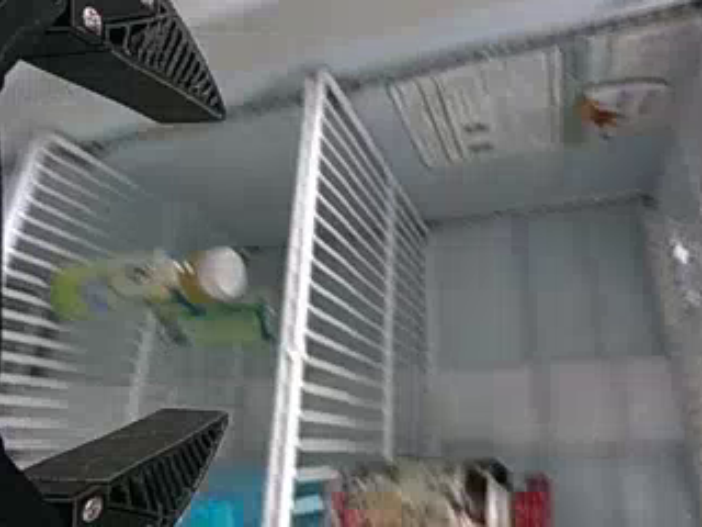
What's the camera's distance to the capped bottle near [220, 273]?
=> about 15.7 inches
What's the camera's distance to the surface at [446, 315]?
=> about 23.9 inches
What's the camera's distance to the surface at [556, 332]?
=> about 21.7 inches
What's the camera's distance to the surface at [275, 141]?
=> about 18.8 inches
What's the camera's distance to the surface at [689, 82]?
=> about 14.1 inches
